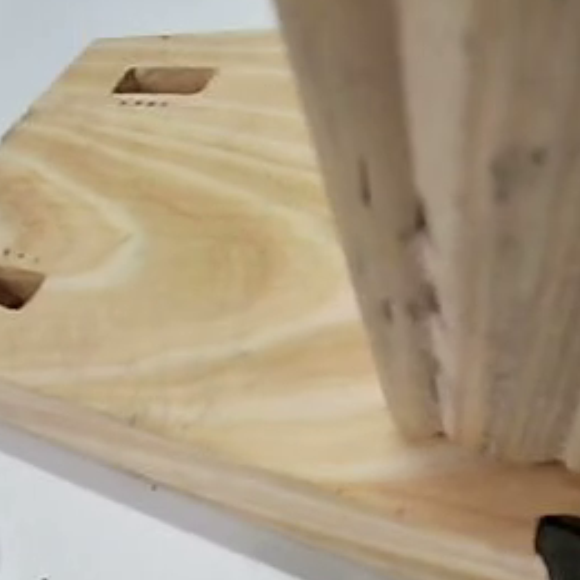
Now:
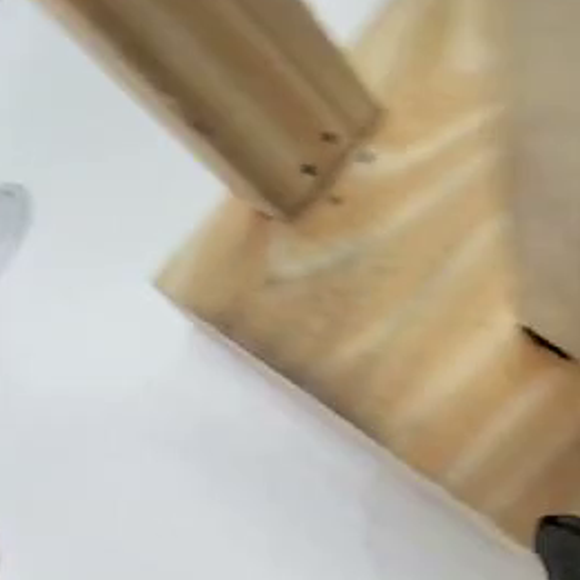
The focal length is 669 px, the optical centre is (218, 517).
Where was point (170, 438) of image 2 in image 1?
out of view
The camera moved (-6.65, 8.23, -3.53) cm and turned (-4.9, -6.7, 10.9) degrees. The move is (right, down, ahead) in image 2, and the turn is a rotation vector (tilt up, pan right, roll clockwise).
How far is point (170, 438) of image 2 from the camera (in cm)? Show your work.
In image 1: out of view, so can't triangulate
Depth by eye ≈ 23.2 cm
